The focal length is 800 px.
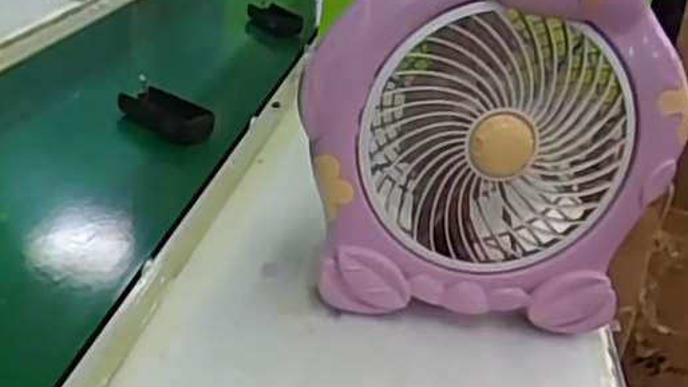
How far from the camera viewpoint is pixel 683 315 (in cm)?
128.8

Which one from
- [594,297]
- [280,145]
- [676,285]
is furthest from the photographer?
[676,285]

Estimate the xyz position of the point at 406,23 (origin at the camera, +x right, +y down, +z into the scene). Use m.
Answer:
(0.039, -0.108, 0.513)

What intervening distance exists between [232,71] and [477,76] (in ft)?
2.21

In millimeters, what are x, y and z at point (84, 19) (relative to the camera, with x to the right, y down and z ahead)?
(-377, -253, 1134)

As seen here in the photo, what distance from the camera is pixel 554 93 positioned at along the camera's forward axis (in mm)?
543

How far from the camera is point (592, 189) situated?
57.1 cm

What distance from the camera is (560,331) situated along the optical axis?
587 mm

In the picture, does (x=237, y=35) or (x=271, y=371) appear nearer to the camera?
(x=271, y=371)

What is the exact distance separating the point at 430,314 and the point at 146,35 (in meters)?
0.84

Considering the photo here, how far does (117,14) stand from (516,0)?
0.84m

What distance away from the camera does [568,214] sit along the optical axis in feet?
1.91

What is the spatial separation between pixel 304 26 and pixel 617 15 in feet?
2.46

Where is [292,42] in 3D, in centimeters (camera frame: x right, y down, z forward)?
(-7.7, -22.8, 120.0)

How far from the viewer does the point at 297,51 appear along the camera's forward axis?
118.5 cm

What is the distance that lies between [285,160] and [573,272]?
0.30 meters

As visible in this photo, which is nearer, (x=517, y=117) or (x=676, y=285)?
(x=517, y=117)

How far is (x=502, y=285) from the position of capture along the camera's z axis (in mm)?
577

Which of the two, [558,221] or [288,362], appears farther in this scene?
[558,221]

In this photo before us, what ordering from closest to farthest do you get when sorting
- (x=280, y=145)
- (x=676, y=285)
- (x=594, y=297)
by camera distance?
(x=594, y=297)
(x=280, y=145)
(x=676, y=285)

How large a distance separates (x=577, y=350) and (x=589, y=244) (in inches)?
2.93

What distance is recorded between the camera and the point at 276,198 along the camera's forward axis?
0.70 meters

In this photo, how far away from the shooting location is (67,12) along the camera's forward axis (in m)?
1.10
